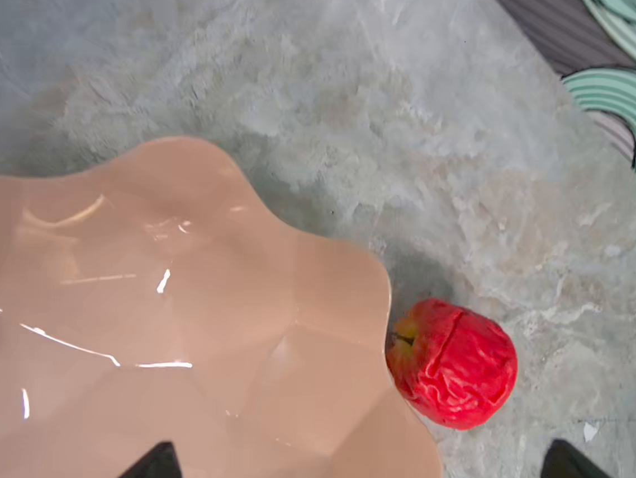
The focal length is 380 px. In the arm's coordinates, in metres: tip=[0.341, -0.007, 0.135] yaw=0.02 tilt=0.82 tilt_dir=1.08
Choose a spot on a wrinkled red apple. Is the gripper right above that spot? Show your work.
Wrinkled red apple: at (452, 358)
Spot straight below the gripper: (244, 390)
Gap right in the image ≈ 0.100 m
Gap up in the image ≈ 0.016 m
Image right, in the arm's axes = (cos(yaw), sin(yaw)) = (cos(0.02), sin(0.02)) = (1.000, 0.020)
Image up, in the arm's axes = (-sin(yaw), cos(yaw)) = (-0.020, 1.000)
Move = gap right * image right + gap up * image up = 0.100 * (1.000, 0.020) + 0.016 * (-0.020, 1.000) = (0.100, 0.018) m
Target = tip + move = (0.341, -0.007) + (0.100, 0.018) = (0.441, 0.011) m
Distance to move = sqrt(0.100^2 + 0.018^2) = 0.102 m
Lined up (within 0.02 m)? 0.102 >= 0.02, so no
